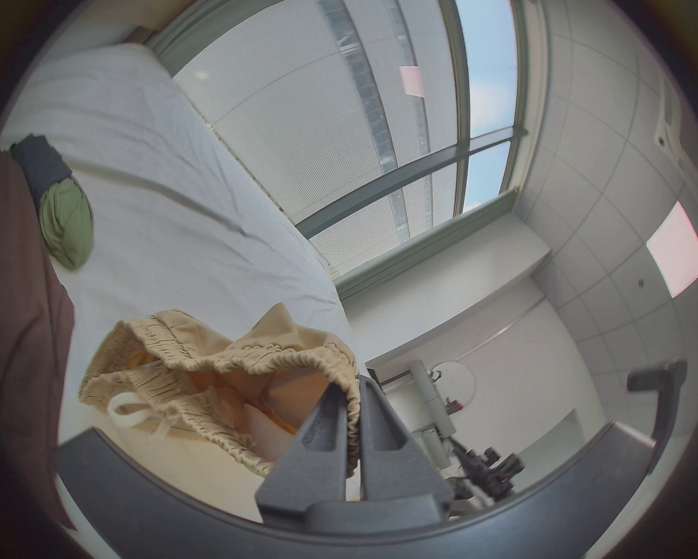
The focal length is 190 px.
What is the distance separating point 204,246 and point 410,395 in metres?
2.791

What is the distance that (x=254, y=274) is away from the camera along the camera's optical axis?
56.0 centimetres

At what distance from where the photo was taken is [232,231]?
1.789 ft

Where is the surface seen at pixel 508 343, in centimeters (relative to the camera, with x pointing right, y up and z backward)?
(226.1, -90.9, -207.8)

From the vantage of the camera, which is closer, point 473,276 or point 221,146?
point 221,146

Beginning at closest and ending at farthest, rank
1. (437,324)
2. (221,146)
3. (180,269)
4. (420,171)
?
(180,269) → (221,146) → (420,171) → (437,324)

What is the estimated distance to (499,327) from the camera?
2.184 m

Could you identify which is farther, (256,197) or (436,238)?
(436,238)

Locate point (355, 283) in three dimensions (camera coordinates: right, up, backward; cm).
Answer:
(7.6, -4.6, -206.0)

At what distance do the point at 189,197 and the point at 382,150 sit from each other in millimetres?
1313

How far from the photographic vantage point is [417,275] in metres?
2.155

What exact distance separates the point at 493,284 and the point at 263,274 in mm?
2289

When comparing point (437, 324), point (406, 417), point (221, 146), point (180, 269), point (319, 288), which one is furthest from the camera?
point (406, 417)

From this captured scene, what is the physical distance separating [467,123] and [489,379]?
2953 millimetres

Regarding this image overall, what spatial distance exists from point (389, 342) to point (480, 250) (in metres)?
1.575

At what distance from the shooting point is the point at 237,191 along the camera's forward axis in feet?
2.256

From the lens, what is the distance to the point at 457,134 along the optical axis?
125.2 centimetres

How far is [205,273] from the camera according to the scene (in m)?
0.366

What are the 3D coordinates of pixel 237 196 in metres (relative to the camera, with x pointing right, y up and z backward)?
(-0.460, 0.342, -0.672)

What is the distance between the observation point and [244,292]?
474mm

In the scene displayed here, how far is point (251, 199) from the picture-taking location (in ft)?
2.602

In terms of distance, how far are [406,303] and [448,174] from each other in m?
1.415

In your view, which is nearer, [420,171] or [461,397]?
[420,171]
